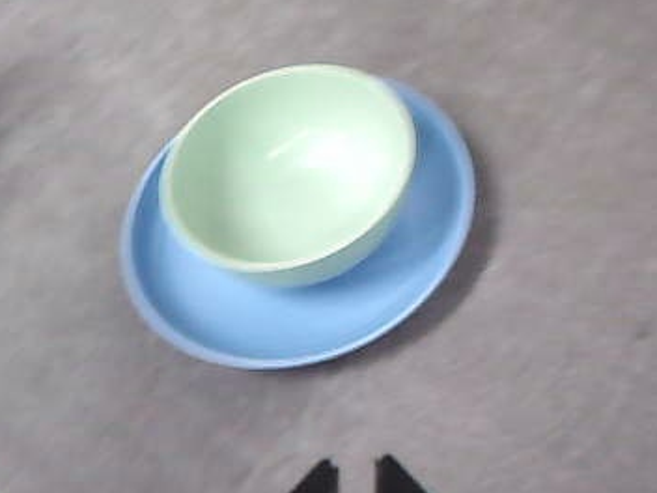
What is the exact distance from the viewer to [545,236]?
0.458 m

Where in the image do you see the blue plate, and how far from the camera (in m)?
[301,327], 0.451 m

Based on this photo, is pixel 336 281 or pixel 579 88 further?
pixel 579 88

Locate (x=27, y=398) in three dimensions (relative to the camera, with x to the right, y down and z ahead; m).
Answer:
(-0.167, 0.085, 0.471)

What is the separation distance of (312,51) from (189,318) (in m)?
0.219

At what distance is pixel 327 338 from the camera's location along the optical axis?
0.443 m

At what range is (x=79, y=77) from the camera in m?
0.614

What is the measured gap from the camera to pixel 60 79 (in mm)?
616

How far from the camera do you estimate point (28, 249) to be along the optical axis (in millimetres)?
533

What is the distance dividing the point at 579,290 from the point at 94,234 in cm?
29.4

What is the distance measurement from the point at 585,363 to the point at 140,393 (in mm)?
235

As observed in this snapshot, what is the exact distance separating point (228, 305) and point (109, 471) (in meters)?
0.107

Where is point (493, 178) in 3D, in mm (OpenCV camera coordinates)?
(96, -40, 489)

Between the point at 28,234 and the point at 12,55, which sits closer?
the point at 28,234

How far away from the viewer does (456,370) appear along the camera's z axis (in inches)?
16.71

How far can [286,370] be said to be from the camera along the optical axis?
17.59 inches

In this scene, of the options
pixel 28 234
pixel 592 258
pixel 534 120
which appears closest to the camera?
pixel 592 258

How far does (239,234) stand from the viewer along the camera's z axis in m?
0.479
